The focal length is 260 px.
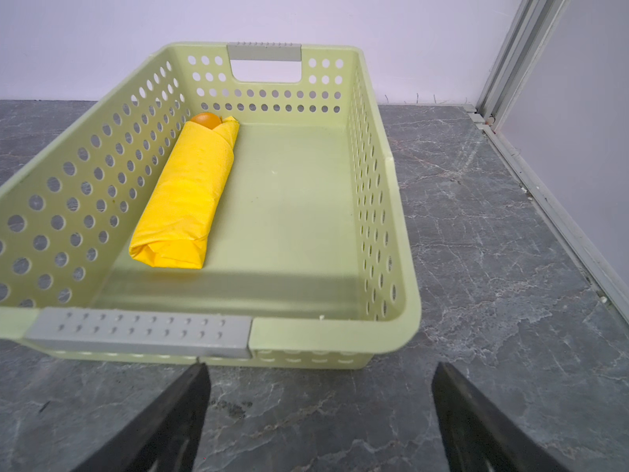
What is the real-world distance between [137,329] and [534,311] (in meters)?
0.244

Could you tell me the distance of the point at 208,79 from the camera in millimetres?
300

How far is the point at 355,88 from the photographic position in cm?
26.8

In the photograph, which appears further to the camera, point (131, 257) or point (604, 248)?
point (604, 248)

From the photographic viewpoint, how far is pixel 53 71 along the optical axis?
386 millimetres

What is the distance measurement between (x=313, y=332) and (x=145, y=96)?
0.862 ft

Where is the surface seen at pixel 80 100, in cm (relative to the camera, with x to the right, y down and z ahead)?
(-36.4, -19.8, 41.3)

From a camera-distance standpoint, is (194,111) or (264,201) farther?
(194,111)

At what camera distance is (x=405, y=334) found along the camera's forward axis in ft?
0.321

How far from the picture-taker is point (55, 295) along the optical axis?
0.165m

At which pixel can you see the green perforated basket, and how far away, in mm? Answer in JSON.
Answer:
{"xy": [143, 332], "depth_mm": 98}

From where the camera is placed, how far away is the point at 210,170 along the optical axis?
24.3cm

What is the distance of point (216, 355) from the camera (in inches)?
4.06

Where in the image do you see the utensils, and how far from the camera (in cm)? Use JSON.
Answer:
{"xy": [206, 119], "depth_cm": 29.2}

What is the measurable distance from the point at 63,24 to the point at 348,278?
0.481m

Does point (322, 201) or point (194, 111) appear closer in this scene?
point (322, 201)

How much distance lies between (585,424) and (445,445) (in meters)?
0.143

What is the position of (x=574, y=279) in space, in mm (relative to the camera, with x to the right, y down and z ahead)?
(207, 33, 207)

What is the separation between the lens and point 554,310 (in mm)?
192
